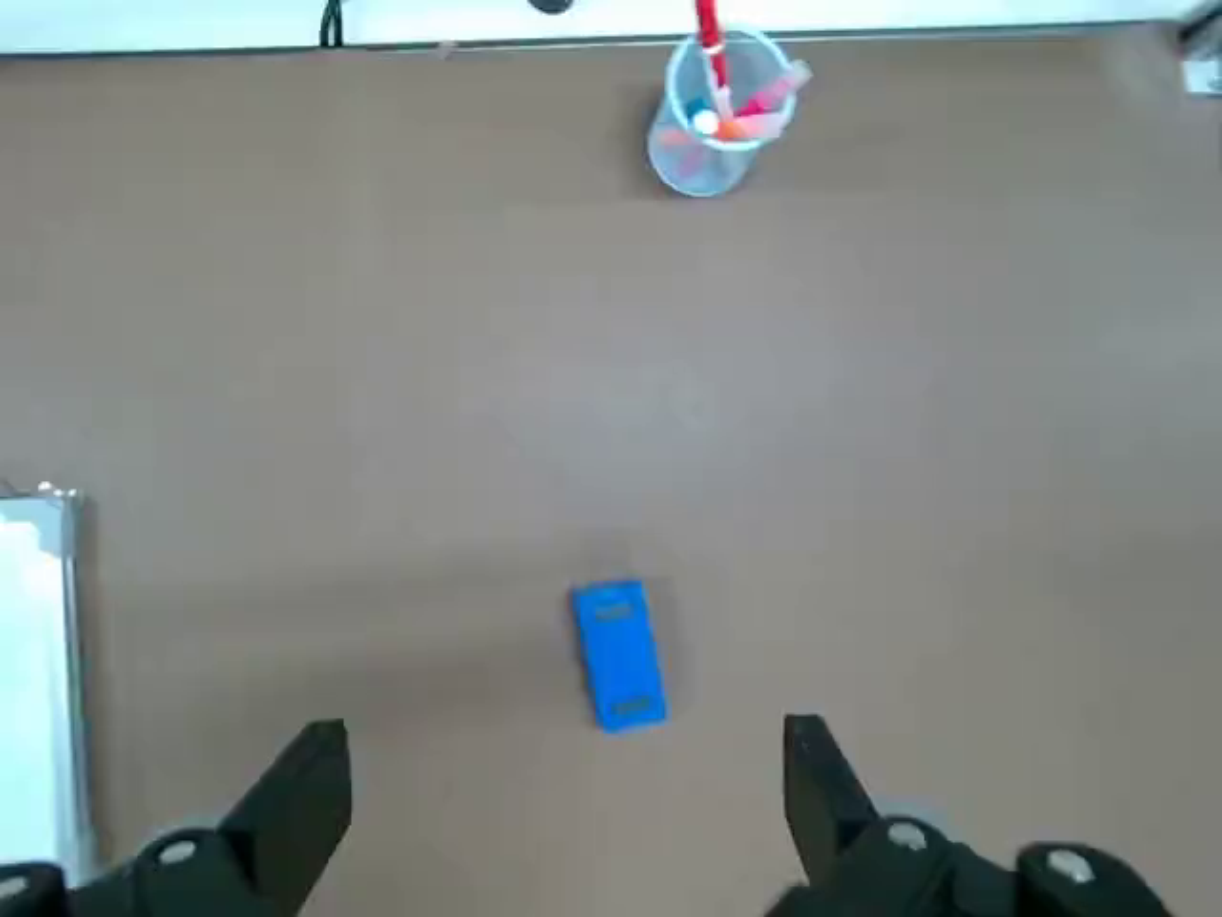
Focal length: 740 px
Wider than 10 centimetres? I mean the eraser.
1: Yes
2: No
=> 2: No
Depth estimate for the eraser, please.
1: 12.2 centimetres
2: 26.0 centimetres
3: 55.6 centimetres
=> 3: 55.6 centimetres
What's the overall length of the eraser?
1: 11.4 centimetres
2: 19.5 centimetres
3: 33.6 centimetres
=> 1: 11.4 centimetres
